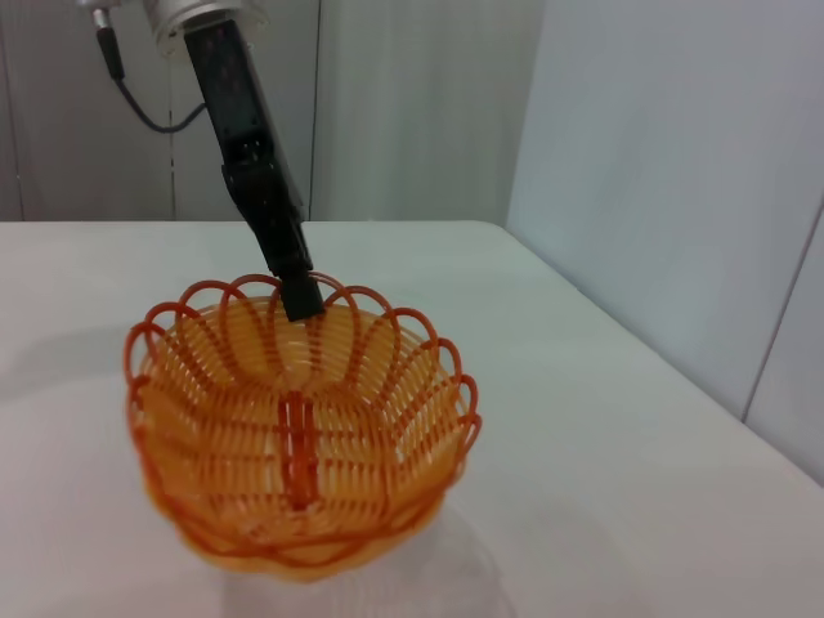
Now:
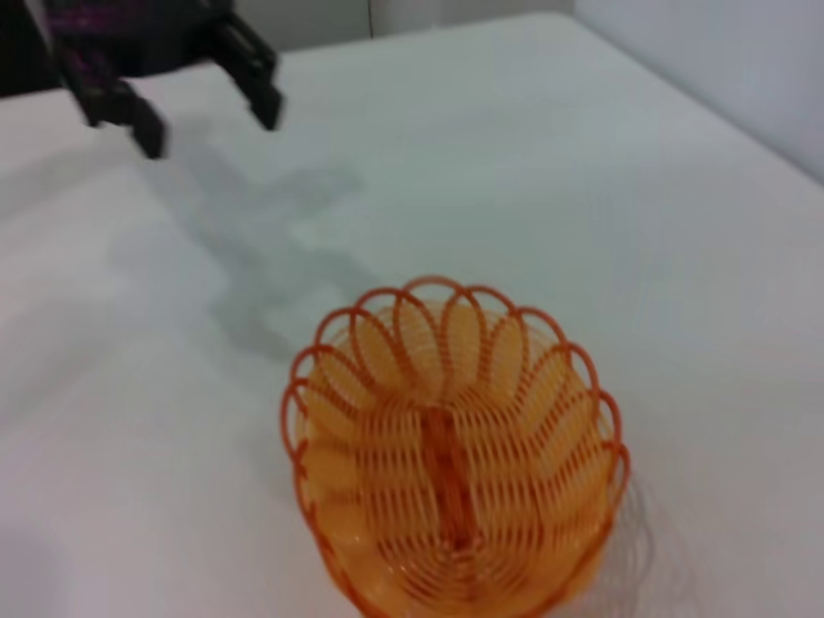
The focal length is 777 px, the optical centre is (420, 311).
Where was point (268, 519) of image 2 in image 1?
out of view
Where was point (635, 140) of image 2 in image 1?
[558, 349]
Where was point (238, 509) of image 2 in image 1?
out of view
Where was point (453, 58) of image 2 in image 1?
[394, 252]
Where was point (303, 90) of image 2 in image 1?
[247, 260]
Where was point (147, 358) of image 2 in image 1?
[42, 510]
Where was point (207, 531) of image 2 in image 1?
out of view
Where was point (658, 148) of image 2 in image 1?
[579, 358]
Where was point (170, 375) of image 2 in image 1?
[65, 531]
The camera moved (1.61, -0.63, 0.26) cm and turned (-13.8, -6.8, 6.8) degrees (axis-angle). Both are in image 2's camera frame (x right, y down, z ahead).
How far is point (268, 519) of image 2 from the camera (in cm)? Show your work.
In image 1: out of view, so can't triangulate
Estimated depth ≈ 35.9 cm
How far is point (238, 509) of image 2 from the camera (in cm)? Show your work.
In image 1: out of view, so can't triangulate
Estimated depth ≈ 36.3 cm
